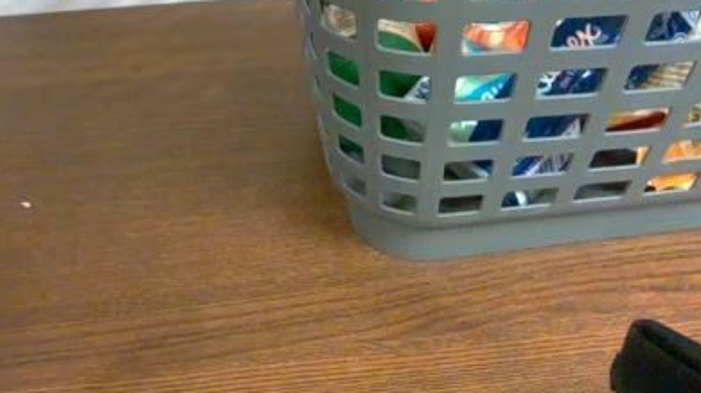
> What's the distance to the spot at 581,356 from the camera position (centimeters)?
Approximately 28.0 cm.
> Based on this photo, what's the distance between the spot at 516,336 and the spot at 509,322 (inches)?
Estimated: 0.3 in.
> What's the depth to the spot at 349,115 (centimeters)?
Roughly 26.3 cm from the viewpoint.
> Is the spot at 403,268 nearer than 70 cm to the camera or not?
yes
